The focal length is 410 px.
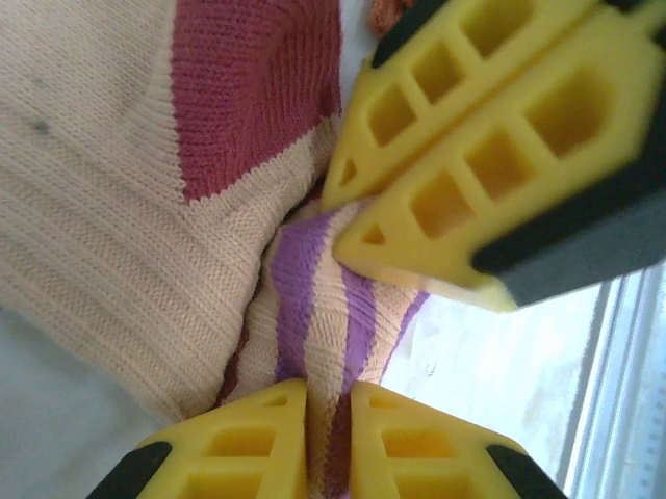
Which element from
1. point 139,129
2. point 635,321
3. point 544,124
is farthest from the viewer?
point 635,321

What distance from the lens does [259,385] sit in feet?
0.286

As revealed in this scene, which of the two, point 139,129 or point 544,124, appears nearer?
point 544,124

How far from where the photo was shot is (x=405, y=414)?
0.074m

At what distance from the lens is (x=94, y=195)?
77 mm

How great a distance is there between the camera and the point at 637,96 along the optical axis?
4.9 cm

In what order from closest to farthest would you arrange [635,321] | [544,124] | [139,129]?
[544,124], [139,129], [635,321]

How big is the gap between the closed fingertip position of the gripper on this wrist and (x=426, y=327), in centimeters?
6.9

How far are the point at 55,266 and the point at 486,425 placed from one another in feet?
0.565

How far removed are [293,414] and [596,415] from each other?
0.241 meters

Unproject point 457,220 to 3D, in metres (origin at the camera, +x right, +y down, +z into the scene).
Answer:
(0.022, -0.005, 0.068)

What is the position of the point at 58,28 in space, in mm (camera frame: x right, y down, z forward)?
(-54, -45, 82)

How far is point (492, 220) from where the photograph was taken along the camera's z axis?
61mm

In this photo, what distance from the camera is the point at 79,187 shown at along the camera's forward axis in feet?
0.253

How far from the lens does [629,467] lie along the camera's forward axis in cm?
26.7

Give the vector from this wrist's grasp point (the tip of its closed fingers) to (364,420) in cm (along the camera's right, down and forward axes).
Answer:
(0.6, -0.5, -2.2)

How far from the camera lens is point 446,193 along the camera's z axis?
0.070 meters

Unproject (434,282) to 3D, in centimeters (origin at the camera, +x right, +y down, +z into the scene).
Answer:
(1.8, 0.5, 6.9)

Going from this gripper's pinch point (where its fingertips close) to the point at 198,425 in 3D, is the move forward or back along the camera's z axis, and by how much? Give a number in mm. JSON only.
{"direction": "back", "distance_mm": 24}

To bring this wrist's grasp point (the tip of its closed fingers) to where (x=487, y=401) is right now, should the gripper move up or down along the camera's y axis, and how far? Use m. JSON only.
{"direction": "down", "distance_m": 0.030}

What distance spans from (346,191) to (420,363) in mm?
90

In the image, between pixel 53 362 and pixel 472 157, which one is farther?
pixel 53 362

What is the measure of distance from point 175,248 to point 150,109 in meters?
0.028

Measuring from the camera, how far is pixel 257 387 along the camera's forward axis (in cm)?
8.7

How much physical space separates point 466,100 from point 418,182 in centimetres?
1.5

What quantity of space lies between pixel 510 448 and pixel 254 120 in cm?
7.6

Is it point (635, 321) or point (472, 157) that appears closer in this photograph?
point (472, 157)
